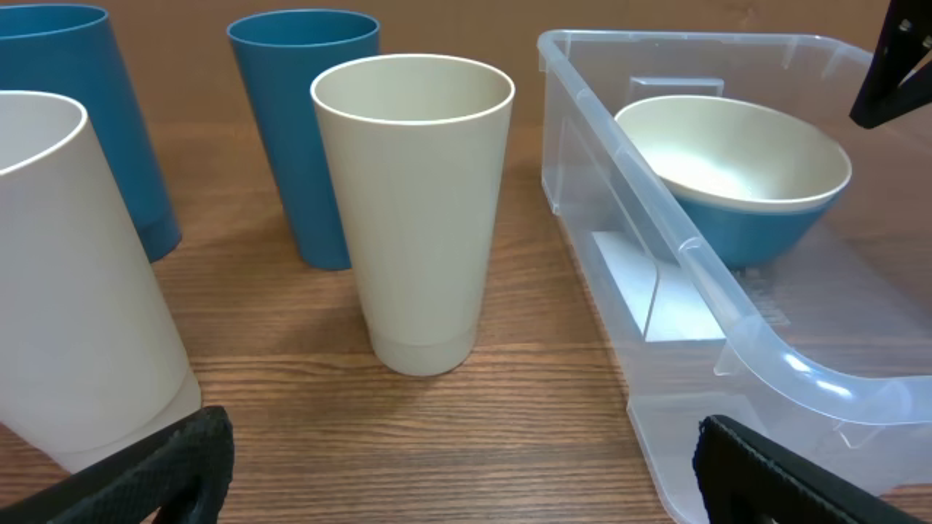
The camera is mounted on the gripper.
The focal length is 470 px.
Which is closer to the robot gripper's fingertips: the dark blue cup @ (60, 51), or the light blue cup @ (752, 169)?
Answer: The dark blue cup
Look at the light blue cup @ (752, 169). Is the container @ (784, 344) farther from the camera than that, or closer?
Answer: Closer
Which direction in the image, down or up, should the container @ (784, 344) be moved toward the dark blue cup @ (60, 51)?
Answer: Up
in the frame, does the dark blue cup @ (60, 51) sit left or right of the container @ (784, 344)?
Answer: Left
